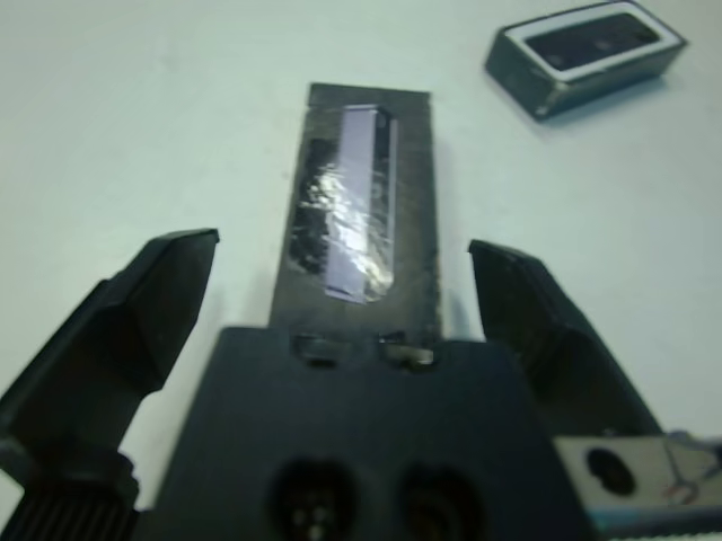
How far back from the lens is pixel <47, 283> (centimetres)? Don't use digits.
fourteen centimetres

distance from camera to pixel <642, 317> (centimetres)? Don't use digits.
fourteen centimetres

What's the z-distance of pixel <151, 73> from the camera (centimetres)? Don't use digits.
nineteen centimetres

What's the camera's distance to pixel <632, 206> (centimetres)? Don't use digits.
seventeen centimetres

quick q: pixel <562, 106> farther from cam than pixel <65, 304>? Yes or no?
yes

